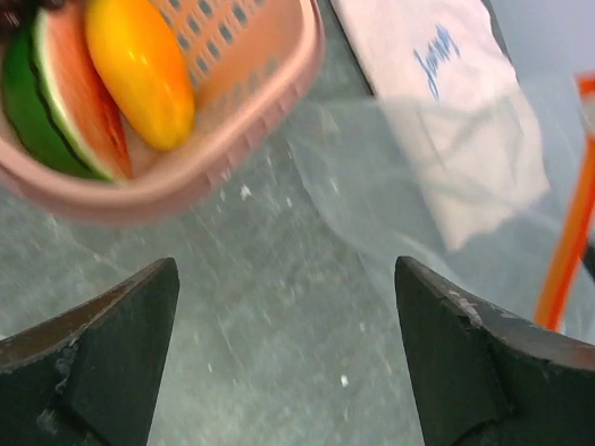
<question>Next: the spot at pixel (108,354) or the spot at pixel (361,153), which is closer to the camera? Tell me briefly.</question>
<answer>It looks like the spot at pixel (108,354) is nearer.</answer>
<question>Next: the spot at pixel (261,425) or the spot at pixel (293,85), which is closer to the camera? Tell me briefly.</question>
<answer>It looks like the spot at pixel (293,85) is nearer.</answer>
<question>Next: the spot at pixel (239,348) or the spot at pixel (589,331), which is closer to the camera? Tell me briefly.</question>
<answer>It looks like the spot at pixel (239,348) is nearer.</answer>
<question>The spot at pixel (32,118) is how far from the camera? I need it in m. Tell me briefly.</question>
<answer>Maybe 0.283m.</answer>
